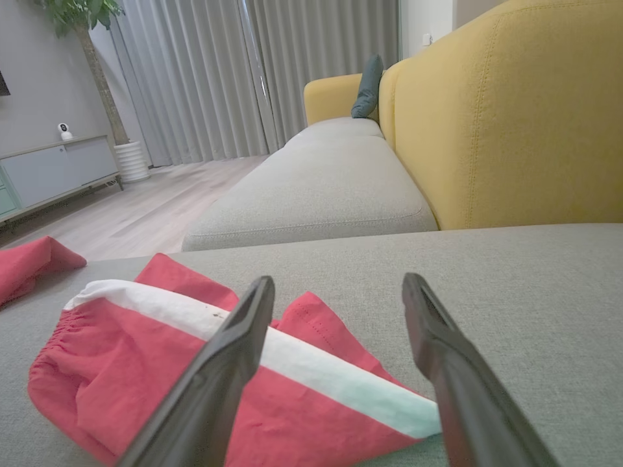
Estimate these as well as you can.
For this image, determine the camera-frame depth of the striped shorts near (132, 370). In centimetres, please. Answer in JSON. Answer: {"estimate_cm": 19.8}
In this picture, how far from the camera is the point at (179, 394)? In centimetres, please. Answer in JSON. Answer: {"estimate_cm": 6.6}
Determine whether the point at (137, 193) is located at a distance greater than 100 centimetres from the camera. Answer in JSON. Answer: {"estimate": true}
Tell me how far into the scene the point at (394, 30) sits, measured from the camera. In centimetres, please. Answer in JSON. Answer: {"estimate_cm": 335.3}
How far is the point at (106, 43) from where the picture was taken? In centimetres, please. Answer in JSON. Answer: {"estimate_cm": 348.7}
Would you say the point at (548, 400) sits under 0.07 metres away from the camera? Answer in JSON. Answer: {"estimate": false}
